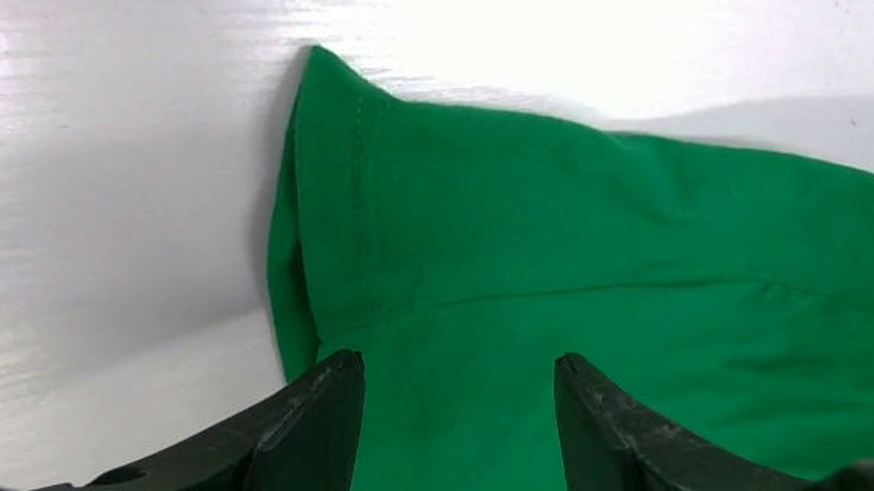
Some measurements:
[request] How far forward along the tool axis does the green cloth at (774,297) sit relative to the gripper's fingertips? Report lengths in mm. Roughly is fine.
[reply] 78 mm.
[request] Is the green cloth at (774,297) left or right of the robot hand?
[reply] Right.
